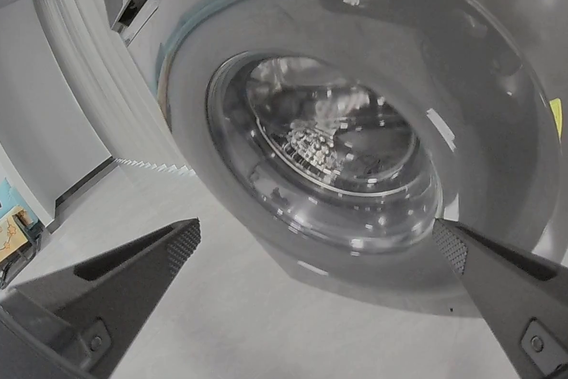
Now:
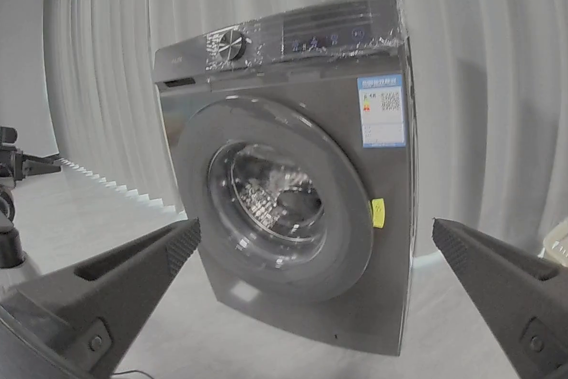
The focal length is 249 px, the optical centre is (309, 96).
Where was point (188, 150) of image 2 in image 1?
[183, 105]
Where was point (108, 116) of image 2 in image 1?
[132, 103]
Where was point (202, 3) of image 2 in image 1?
out of view
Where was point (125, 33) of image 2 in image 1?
hidden
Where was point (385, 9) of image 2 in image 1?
out of view
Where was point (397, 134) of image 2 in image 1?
out of view
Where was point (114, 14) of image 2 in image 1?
out of view
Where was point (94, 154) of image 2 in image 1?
[137, 144]
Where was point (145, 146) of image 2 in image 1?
hidden
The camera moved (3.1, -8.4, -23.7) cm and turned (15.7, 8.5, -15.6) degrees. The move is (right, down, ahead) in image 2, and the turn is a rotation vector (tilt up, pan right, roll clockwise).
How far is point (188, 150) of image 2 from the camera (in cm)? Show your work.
Match in image 1: (183, 105)
Lens distortion: too large to triangulate
Depth ~ 57.3 cm
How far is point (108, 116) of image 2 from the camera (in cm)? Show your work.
Match in image 1: (132, 103)
Lens distortion: too large to triangulate
Depth ~ 154.6 cm
